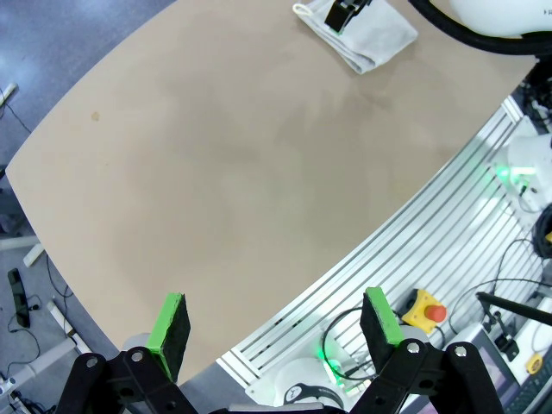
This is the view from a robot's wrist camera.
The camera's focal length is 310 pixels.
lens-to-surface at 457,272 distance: 0.68 m.
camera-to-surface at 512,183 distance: 0.66 m.
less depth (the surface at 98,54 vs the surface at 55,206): The surface at 55,206.
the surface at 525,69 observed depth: 0.54 m.
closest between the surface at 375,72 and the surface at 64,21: The surface at 375,72.
